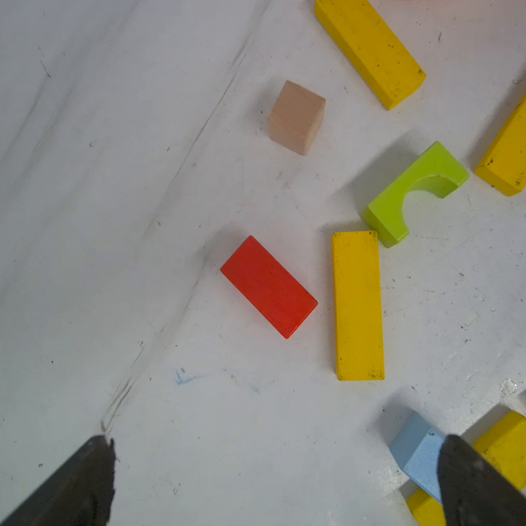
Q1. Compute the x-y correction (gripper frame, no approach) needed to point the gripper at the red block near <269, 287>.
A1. The gripper should go 0.003 m to the right and 0.032 m down.

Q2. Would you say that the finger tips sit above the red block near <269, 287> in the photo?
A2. No.

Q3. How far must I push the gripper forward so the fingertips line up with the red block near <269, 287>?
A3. Roughly 0.126 m ahead of the tips.

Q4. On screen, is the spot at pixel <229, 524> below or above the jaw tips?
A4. The spot at pixel <229, 524> appears below the jaw tips in the picture.

